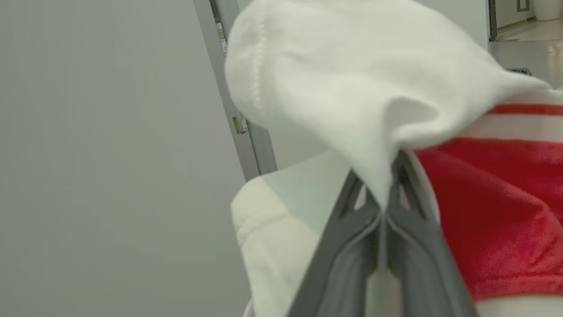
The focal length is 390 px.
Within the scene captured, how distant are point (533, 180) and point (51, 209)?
27.49 inches

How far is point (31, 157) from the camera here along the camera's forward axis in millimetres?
642

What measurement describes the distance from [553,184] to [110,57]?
684mm

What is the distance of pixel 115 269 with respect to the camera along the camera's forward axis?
2.403 ft

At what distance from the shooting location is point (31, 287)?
2.193ft

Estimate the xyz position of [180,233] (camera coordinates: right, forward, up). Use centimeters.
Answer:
(-17.9, 78.5, -13.8)

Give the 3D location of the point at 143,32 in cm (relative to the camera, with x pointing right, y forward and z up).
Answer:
(-22.1, 69.4, 20.8)

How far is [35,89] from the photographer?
0.63 metres

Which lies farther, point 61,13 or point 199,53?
point 199,53

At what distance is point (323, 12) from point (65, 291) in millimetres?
725

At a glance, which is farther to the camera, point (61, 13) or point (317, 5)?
point (61, 13)

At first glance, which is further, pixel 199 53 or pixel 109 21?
pixel 199 53

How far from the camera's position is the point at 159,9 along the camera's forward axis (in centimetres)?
70.1

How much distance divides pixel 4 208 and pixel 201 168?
0.944ft

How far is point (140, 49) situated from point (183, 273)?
0.41 m

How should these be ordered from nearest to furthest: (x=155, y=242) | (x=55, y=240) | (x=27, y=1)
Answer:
1. (x=27, y=1)
2. (x=55, y=240)
3. (x=155, y=242)

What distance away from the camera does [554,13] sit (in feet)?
12.29

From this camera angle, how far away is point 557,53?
2.98 m

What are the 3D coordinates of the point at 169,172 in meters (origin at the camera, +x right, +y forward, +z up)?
(-0.193, 0.757, -0.025)

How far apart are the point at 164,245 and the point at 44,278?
17.8 cm

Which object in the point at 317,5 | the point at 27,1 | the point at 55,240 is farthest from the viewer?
the point at 55,240

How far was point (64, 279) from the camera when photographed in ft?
2.27

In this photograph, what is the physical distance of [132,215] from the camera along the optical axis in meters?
0.73
